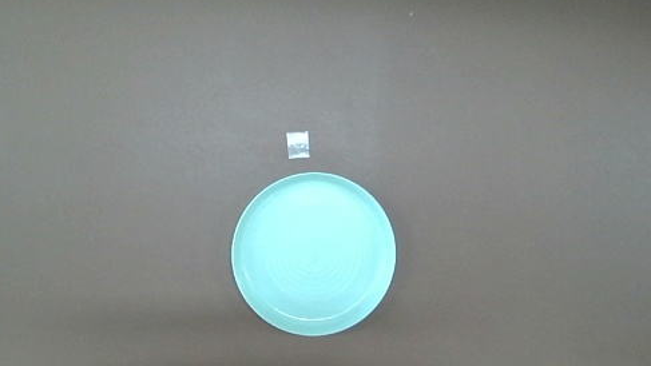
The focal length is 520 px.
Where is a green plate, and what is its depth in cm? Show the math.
Position in the image: (313, 243)
Opposite edges: (255, 311), (371, 196)
Size in the image = √((371 - 255)² + (311 - 196)²) = 163 px
Physical size ≈ 18.6 cm
Distance from the camera = focal length · physical size / size in the image = 520 · 18.6 / 163 = 59.3 cm
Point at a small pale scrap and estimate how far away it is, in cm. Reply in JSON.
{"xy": [298, 138], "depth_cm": 58.6}
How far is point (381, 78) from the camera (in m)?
0.585
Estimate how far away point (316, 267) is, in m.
0.597
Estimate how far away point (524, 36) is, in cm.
59.0
